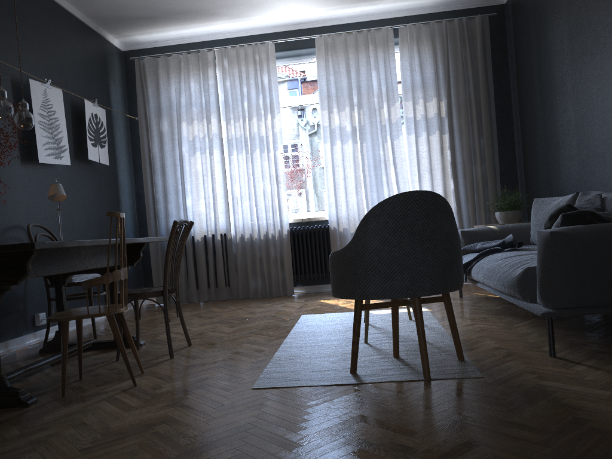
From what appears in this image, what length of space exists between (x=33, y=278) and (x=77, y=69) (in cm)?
215

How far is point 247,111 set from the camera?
19.0 feet

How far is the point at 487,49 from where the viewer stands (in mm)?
5548

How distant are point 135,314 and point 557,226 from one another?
8.30 feet

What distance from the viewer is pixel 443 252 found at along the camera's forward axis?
231 cm

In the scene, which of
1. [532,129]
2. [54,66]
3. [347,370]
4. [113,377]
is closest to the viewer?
[347,370]

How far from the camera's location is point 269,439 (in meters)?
1.75

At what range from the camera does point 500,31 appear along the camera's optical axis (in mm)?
5692

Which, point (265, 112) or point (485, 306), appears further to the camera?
point (265, 112)

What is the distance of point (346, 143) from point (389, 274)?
142 inches

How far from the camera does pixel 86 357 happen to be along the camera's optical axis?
3.37 metres

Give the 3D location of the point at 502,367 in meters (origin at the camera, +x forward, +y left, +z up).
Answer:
(2.36, -0.88, -0.58)

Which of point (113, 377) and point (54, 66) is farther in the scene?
point (54, 66)

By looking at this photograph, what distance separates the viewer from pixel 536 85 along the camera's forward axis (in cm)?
493

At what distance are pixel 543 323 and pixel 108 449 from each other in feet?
8.43

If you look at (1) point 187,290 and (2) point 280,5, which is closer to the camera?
(2) point 280,5

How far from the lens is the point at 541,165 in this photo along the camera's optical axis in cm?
498

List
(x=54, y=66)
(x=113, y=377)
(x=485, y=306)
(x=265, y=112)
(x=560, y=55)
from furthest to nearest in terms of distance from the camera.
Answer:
(x=265, y=112) > (x=54, y=66) > (x=560, y=55) > (x=485, y=306) > (x=113, y=377)

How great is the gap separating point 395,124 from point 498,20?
1.60 m

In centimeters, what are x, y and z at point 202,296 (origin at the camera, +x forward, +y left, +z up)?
(590, 115, -65)

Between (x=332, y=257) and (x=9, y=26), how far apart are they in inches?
134

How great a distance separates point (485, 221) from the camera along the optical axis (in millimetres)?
5521

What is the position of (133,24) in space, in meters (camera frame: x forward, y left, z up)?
(5.55, 1.81, 2.24)
